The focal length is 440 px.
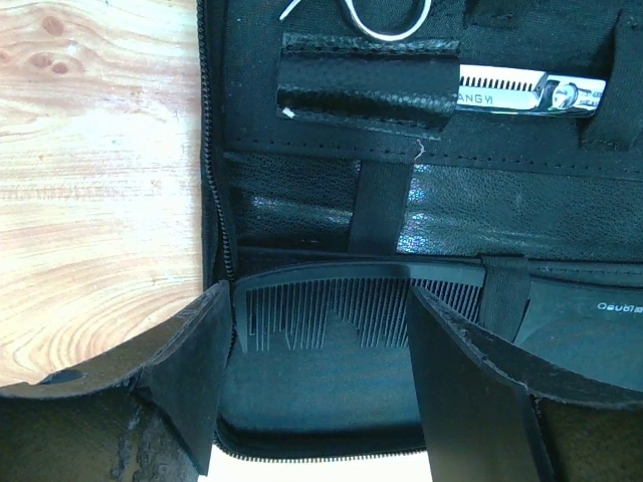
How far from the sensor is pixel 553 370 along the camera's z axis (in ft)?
0.266

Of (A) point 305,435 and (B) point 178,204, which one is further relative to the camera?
(A) point 305,435

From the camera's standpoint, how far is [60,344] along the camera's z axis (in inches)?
6.35

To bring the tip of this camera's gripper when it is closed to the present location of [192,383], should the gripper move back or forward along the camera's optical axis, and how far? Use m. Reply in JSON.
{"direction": "back", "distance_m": 0.053}

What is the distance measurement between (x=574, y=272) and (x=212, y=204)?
0.446 feet

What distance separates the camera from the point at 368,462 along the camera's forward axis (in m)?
0.199

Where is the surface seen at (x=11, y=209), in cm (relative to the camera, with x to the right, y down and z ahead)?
(-10.1, -1.0, 14.2)

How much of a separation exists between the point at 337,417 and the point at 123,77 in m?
0.148

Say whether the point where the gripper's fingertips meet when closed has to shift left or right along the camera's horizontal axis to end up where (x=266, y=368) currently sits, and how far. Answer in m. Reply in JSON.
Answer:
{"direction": "left", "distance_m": 0.021}

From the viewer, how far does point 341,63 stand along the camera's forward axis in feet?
0.419

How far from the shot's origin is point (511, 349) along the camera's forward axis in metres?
0.091

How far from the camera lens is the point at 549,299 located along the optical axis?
6.47 inches

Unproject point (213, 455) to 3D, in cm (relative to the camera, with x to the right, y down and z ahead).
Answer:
(-4.7, 9.3, 18.8)

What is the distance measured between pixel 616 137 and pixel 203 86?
135 millimetres

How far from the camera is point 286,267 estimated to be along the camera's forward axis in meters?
0.149

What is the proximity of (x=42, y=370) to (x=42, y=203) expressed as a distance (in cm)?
6.7

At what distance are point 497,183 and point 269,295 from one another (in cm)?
8.7

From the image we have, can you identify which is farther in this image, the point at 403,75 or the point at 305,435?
the point at 305,435

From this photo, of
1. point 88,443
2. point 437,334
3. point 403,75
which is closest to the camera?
point 88,443

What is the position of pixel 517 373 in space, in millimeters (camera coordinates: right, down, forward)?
(36, 24, 78)

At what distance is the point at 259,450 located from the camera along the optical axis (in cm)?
17.8

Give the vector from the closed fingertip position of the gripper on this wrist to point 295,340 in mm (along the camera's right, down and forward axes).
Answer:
(-10, 18, 12)

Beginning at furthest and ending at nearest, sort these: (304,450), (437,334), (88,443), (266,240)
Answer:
1. (304,450)
2. (266,240)
3. (437,334)
4. (88,443)

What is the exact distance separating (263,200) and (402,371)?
0.288ft

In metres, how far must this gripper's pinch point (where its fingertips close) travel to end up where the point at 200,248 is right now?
0.046

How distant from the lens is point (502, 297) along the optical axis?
0.162 meters

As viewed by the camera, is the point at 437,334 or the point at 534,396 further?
the point at 437,334
